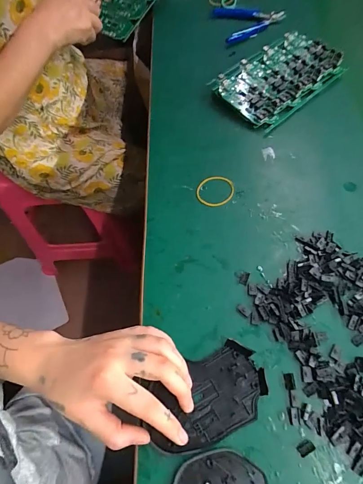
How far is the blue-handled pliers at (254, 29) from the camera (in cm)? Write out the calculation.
Opposite edges: (211, 16), (285, 16)
Physical span across the view ≈ 13.4 cm
Apparent span = 285 − 211 = 74 px
Focal length ≈ 310 px
Distance = focal length × physical span ÷ apparent span = 310 × 13.4 ÷ 74 = 56.1 cm
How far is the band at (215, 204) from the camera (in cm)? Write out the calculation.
Opposite edges: (195, 192), (234, 191)
Physical span across the view ≈ 4.9 cm
Apparent span = √((234 − 195)² + (192 − 191)²) = 39 px
Distance = focal length × physical span ÷ apparent span = 310 × 4.9 ÷ 39 = 38.9 cm
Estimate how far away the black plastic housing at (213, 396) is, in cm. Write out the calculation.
Opposite edges: (142, 426), (264, 370)
Physical span across the view ≈ 12.0 cm
Apparent span = √((264 − 142)² + (426 − 370)²) = 134 px
Distance = focal length × physical span ÷ apparent span = 310 × 12.0 ÷ 134 = 27.8 cm
